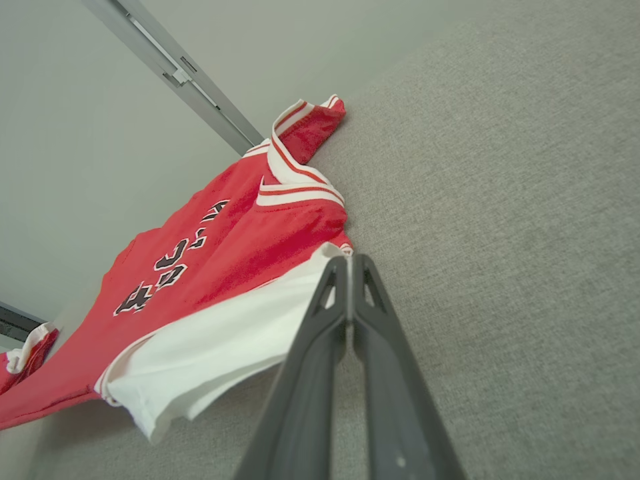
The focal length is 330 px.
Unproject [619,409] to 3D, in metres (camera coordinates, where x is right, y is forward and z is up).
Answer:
(0.102, 0.103, -0.058)

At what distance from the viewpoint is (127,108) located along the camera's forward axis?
71.6 centimetres

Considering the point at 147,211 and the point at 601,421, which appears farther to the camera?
the point at 147,211

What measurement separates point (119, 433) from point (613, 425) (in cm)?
31.8

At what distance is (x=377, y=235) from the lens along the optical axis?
0.692ft

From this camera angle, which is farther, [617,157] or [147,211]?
[147,211]

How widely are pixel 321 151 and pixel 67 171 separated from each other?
772 millimetres

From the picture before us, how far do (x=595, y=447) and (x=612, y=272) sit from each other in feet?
0.216

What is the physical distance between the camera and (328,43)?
64.6 cm

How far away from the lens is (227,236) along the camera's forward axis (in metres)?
0.257

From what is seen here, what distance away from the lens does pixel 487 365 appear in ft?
0.441

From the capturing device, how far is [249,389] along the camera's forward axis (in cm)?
20.5

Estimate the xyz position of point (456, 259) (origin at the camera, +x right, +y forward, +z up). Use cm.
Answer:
(7.2, 16.8, -1.0)

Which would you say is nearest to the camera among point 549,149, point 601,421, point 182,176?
point 601,421

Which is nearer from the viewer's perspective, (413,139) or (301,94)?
(413,139)

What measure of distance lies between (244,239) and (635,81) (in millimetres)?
254

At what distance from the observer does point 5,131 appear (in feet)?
2.400

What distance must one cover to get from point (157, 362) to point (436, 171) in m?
0.193

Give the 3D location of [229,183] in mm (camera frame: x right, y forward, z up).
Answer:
(-94, 346, 59)

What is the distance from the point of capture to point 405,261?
7.36 inches

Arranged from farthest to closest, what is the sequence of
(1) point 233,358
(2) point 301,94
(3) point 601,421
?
(2) point 301,94, (1) point 233,358, (3) point 601,421

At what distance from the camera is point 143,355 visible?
0.546 feet

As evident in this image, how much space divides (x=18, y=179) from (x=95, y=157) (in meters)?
0.216
